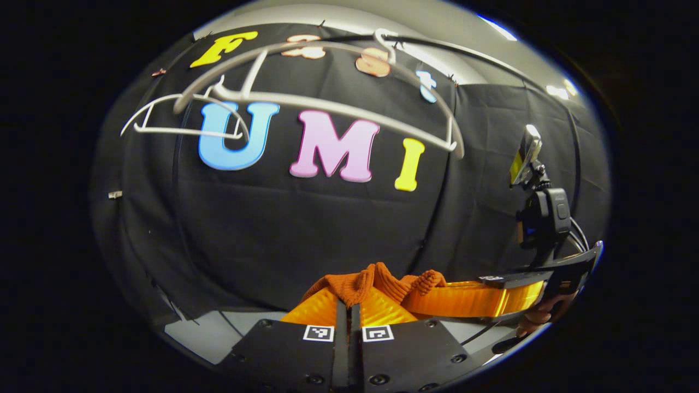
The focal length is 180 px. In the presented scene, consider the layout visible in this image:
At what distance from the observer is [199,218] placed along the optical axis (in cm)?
39.5

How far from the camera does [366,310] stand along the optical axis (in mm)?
93

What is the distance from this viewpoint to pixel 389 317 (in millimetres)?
84

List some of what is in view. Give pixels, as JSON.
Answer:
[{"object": "orange knitted garment", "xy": [363, 284]}, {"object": "bare white hanger", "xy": [306, 103]}]
